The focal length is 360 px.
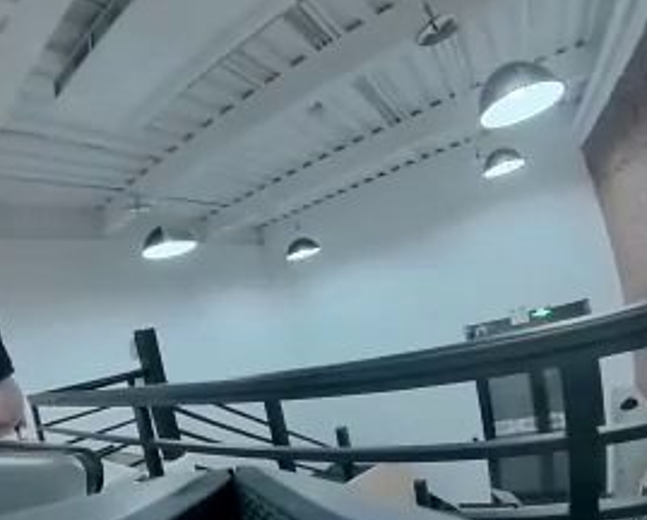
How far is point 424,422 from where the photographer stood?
5515 mm

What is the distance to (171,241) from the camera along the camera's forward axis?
3093 millimetres

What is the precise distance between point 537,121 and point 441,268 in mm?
2656

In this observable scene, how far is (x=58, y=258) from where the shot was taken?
3.49 metres

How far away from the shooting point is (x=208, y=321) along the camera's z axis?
5374mm

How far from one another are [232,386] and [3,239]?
12.139ft

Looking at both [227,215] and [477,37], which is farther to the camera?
[227,215]

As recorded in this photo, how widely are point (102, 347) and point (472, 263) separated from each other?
5.35 metres

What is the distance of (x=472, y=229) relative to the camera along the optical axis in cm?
558.5

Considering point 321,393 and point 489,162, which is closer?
point 321,393

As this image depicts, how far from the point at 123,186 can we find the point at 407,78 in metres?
3.25

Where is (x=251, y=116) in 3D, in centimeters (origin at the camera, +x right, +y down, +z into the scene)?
(-57.1, -121.6, 293.1)

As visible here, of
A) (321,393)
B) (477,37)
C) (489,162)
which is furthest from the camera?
(489,162)

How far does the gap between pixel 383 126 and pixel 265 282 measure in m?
3.72

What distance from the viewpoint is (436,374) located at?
2.533 feet

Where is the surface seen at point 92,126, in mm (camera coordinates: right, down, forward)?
(-1853, -1164, 2539)

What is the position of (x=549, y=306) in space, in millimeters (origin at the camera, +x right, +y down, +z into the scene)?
(3324, 620, 5071)

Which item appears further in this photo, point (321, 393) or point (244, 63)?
point (244, 63)

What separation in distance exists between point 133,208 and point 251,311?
3376 millimetres

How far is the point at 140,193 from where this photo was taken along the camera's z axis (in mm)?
3670

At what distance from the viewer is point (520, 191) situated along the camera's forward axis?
208.33 inches

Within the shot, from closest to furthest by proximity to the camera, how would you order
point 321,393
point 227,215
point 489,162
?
point 321,393 → point 489,162 → point 227,215

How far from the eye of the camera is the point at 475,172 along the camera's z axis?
219.90 inches
